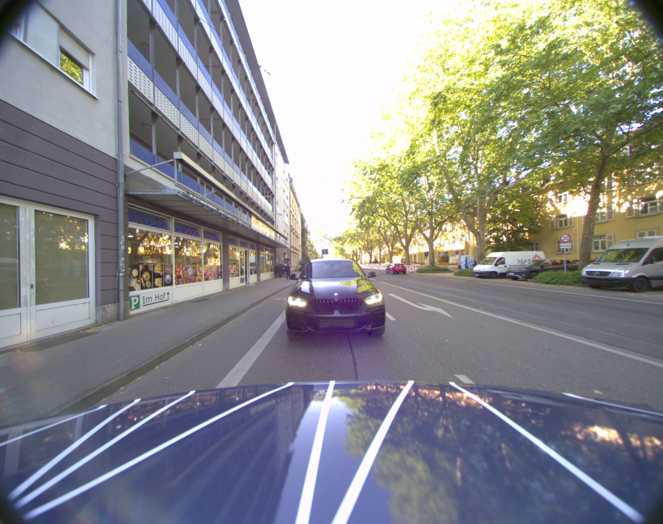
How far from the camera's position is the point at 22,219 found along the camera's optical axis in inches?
155

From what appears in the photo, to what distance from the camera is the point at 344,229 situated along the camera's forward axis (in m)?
77.6

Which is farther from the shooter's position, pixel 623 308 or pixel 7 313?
pixel 623 308

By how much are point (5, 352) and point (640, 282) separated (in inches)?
814

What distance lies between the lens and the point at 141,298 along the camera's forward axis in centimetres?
652

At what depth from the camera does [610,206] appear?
888 inches

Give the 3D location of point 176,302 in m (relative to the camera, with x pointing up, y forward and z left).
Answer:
(-1.31, 8.11, 5.44)

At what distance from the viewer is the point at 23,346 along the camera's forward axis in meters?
3.94

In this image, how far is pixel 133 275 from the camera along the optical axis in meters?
6.28

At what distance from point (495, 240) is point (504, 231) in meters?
1.74

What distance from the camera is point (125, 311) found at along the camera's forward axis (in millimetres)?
5881

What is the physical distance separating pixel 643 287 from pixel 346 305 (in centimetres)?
1575

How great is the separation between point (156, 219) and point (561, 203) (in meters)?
38.6

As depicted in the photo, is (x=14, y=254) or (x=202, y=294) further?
(x=202, y=294)

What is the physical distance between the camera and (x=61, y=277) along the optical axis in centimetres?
459

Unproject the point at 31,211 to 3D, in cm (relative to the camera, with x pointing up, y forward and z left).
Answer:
(92, 406, 526)

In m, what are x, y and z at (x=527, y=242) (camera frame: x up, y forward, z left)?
(2.93, 30.76, -25.68)

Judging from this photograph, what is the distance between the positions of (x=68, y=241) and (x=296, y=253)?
40.1 metres

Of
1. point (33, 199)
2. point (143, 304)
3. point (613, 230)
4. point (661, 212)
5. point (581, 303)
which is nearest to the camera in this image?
point (33, 199)

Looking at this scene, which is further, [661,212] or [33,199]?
[661,212]

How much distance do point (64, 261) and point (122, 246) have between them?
48.2 inches

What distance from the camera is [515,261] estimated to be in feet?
65.9

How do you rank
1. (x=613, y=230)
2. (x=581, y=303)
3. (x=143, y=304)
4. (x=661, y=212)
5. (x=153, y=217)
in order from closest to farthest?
(x=143, y=304) → (x=153, y=217) → (x=581, y=303) → (x=661, y=212) → (x=613, y=230)
